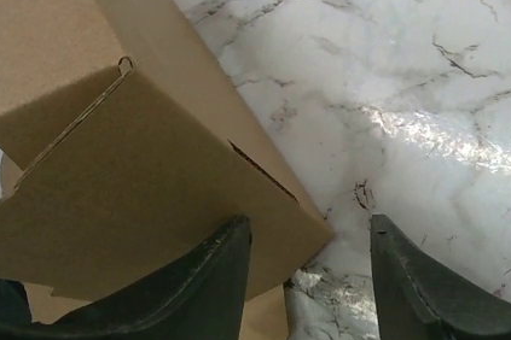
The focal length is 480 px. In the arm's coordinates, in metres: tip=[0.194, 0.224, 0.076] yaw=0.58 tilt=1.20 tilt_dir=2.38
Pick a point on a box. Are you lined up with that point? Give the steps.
Box: at (94, 82)
Where the gripper would land, going straight down: (385, 243)
Offset right in the image ≈ -0.003 m
Offset up in the image ≈ 0.020 m
Image right, in the arm's axes = (cos(yaw), sin(yaw)) = (cos(0.58), sin(0.58)) = (0.836, 0.548)
Image up, in the arm's axes = (-sin(yaw), cos(yaw)) = (-0.548, 0.836)
Move = offset right × image right + offset up × image up = -0.003 × (0.836, 0.548) + 0.020 × (-0.548, 0.836) = (-0.013, 0.015) m
New position = tip + move = (0.194, 0.224) + (-0.013, 0.015) = (0.181, 0.239) m
Length of the move = √((-0.013)² + 0.015²) = 0.01985 m
Lined up (within 0.02 m)? 0.01985 < 0.02, so yes
